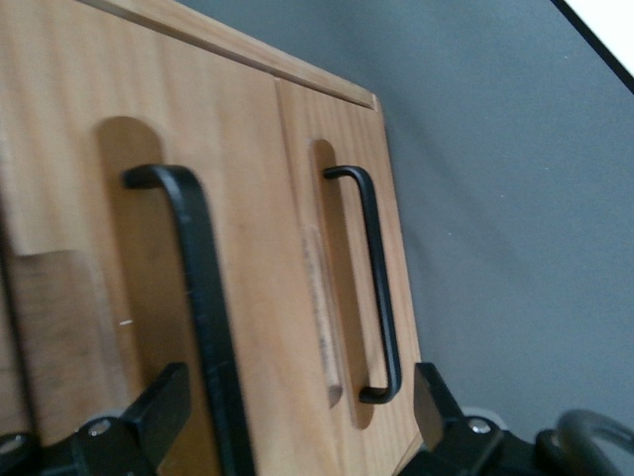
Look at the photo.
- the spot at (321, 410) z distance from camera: 24.0 cm
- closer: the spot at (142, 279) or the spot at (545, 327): the spot at (142, 279)
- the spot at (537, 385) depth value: 33.2 cm
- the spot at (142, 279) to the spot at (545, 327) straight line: 32.0 cm
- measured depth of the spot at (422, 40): 34.5 cm
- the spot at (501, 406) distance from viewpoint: 35.0 cm
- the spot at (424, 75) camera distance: 34.7 cm
